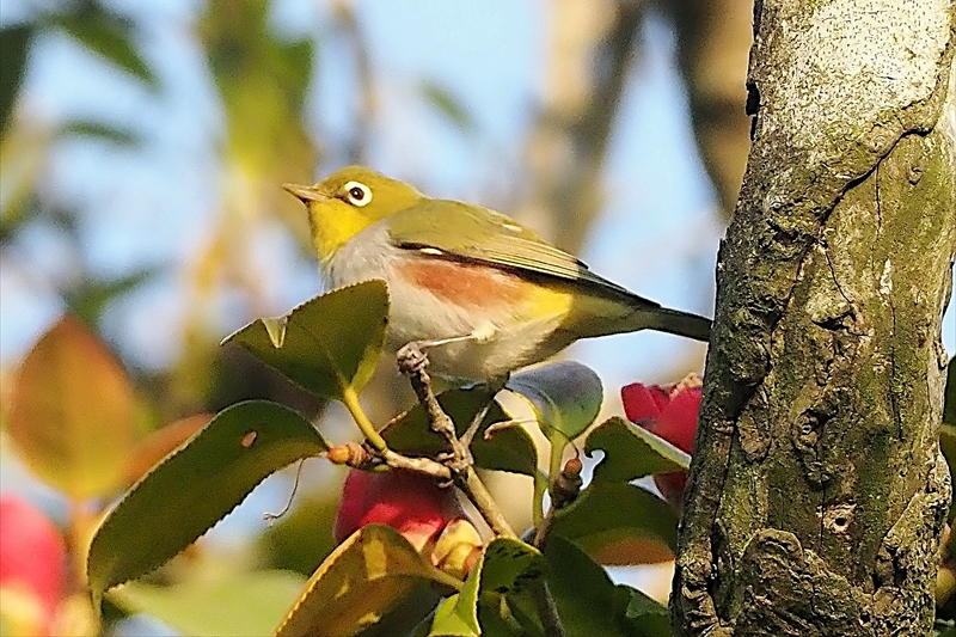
Determine the distance from the spot at pixel [562, 387] to the green leaf @ [197, 489]. Use mm.
=> Roughly 90 mm.
Determine the distance from the twig @ [449, 434] to the spot at pixel [495, 348]. Use mm.
=> Roughly 150 mm.
Determine the distance from the spot at pixel [847, 422] to the spot at pixel [904, 98]. Use mm.
=> Roughly 57 mm.
